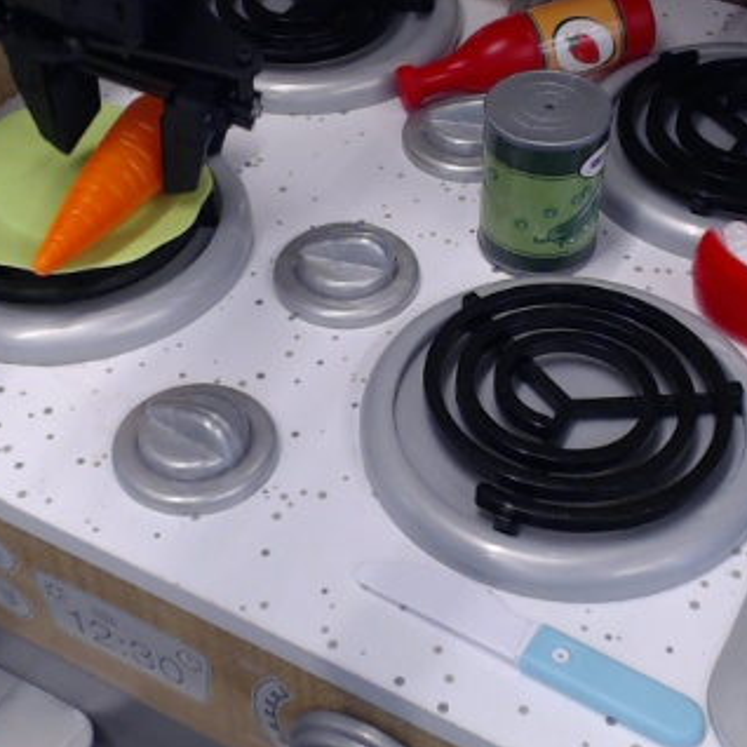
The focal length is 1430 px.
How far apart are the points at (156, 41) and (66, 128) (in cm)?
7.1
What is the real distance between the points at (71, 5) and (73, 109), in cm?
6.7
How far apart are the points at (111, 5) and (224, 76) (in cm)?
4.6
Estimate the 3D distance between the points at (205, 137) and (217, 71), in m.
0.028
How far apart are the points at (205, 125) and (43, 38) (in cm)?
6.4
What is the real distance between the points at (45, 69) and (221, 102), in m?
0.062
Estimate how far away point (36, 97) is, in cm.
49.6
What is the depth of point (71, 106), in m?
0.515
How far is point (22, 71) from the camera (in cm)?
48.7
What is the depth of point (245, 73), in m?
0.461
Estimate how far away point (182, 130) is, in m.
0.482
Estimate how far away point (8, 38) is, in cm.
47.9
